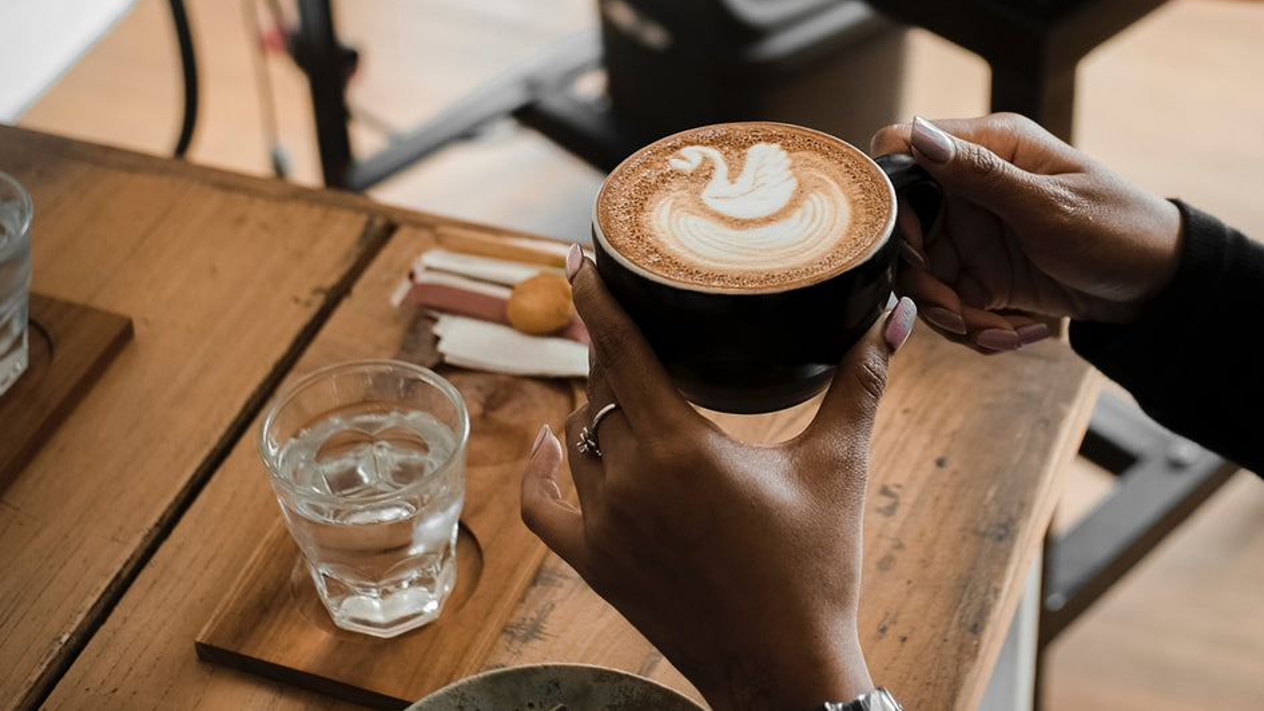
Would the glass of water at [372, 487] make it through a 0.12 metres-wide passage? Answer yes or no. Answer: yes
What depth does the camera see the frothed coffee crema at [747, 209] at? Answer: roughly 0.71 metres
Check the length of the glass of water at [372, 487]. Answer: roughly 0.10 metres
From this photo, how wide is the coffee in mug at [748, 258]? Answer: roughly 0.10 metres
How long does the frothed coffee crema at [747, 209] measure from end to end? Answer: roughly 0.10 metres
